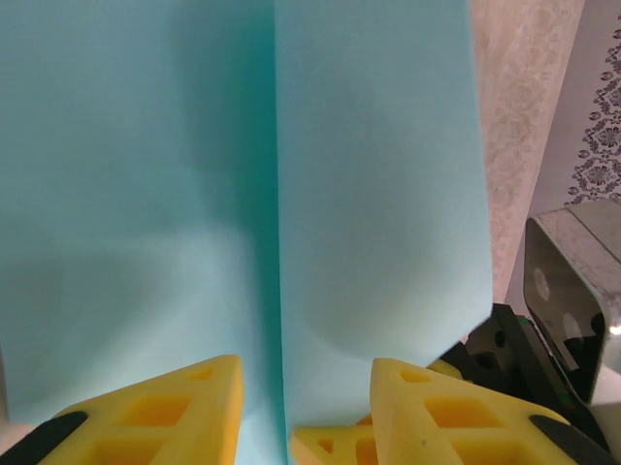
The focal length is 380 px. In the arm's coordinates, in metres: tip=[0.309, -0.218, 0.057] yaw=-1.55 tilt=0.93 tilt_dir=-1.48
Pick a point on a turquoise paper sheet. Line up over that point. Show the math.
Turquoise paper sheet: pixel (147, 176)
Going straight down, the gripper lands at: (195, 313)
Gap right in the picture ≈ -0.008 m
Gap up in the picture ≈ 0.045 m
Picture right, in the arm's axes = (cos(yaw), sin(yaw)) = (cos(-1.55), sin(-1.55)) = (0.021, -1.000)
Picture up, in the arm's axes = (-sin(yaw), cos(yaw)) = (1.000, 0.021)
Move = gap right × picture right + gap up × picture up = -0.008 × (0.021, -1.000) + 0.045 × (1.000, 0.021) = (0.045, 0.009) m
New position = tip + move = (0.309, -0.218) + (0.045, 0.009) = (0.354, -0.209) m
Distance to move = √(0.045² + 0.009²) = 0.046 m
Lined up already (within 0.02 m)? 0.046 ≥ 0.02, so no
